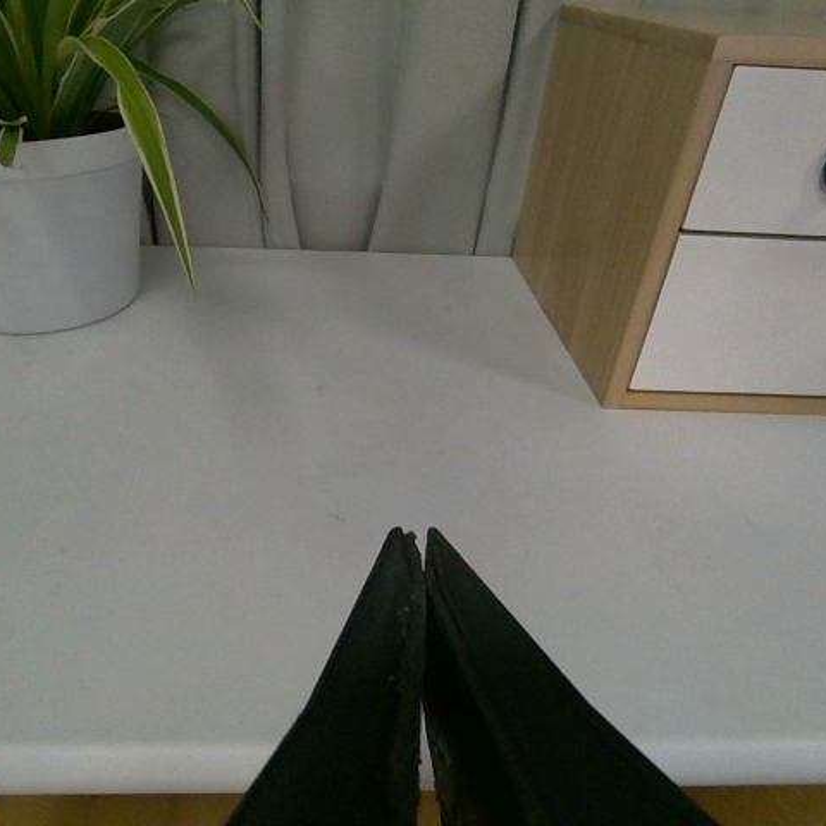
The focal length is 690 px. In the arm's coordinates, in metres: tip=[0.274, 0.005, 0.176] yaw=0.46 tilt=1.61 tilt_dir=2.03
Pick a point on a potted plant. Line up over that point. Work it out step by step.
Potted plant: pixel (23, 217)
Spot straight below the gripper: below the picture
Error right in the picture ≈ -0.205 m
Error up in the picture ≈ 0.356 m
Picture right, in the arm's axes = (cos(yaw), sin(yaw)) = (cos(0.46), sin(0.46)) = (0.896, 0.444)
Picture up, in the arm's axes = (-sin(yaw), cos(yaw)) = (-0.444, 0.896)
Move = error right × picture right + error up × picture up = -0.205 × (0.896, 0.444) + 0.356 × (-0.444, 0.896) = (-0.342, 0.228) m
Goal = tip + move = (0.274, 0.005) + (-0.342, 0.228) = (-0.068, 0.233) m
Length of the move = √((-0.342)² + 0.228²) = 0.411 m
Lined up to begin with (within 0.02 m)? 0.411 ≥ 0.02, so no
